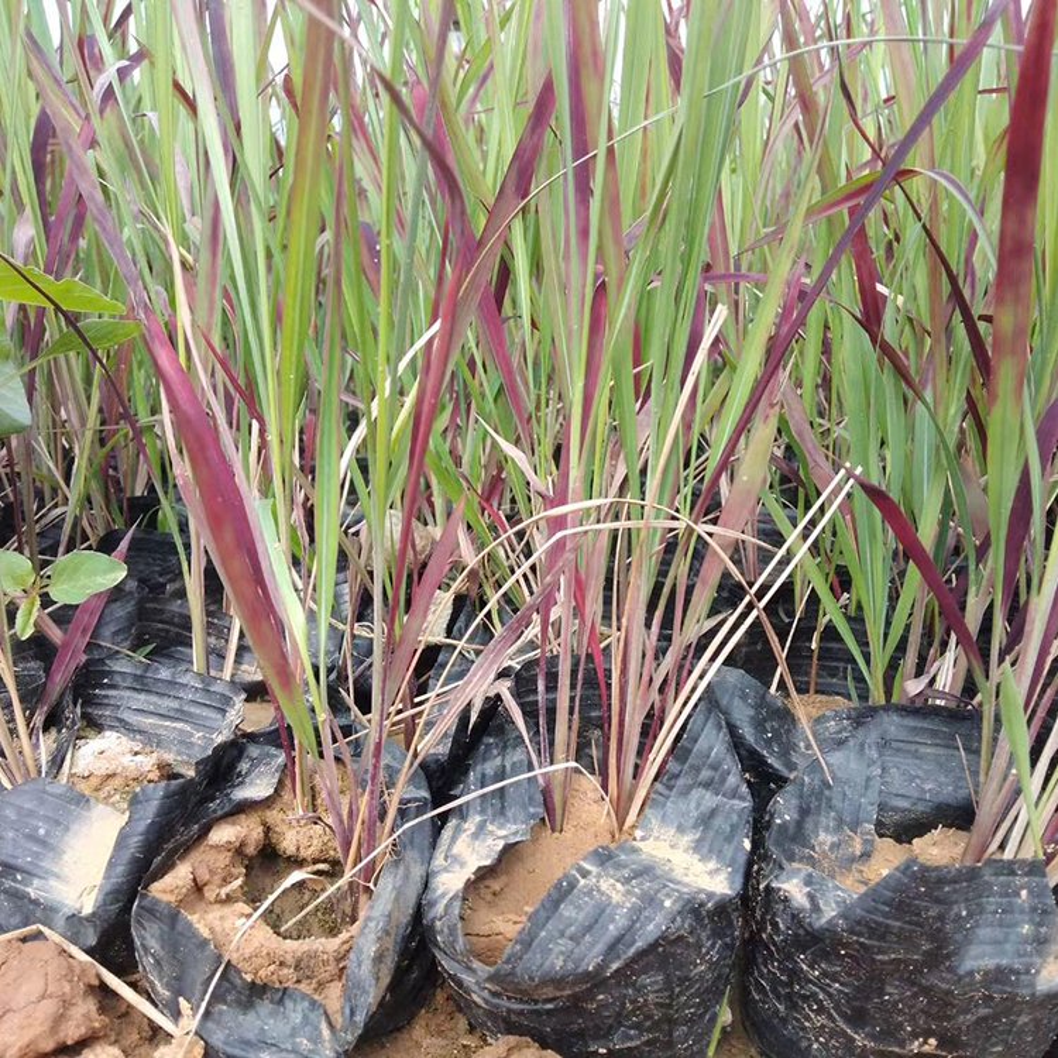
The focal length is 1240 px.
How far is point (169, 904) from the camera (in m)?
0.458
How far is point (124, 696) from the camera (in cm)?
58.1
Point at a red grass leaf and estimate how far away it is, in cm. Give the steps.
Pixel: (923, 566)
Edges: (858, 474), (983, 666)
Size in pixels = √((983 - 858)² + (666 - 474)²) = 229 px
Actual size ≈ 8.2 cm
Distance from the camera = focal length × actual size / size in pixels = 1240 × 8.2 / 229 = 44.4 cm
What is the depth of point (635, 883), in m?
0.448
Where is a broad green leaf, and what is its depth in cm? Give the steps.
Pixel: (95, 336)
Edges: (45, 350), (140, 326)
Size in pixels = √((140 - 45)² + (350 - 326)²) = 98 px
Actual size ≈ 3.9 cm
Distance from the camera = focal length × actual size / size in pixels = 1240 × 3.9 / 98 = 49.3 cm
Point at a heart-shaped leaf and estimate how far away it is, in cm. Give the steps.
Pixel: (83, 576)
Edges: (48, 586), (124, 564)
Size in pixels = √((124 - 48)² + (586 - 564)²) = 79 px
Actual size ≈ 3.3 cm
Distance from the camera = focal length × actual size / size in pixels = 1240 × 3.3 / 79 = 51.8 cm
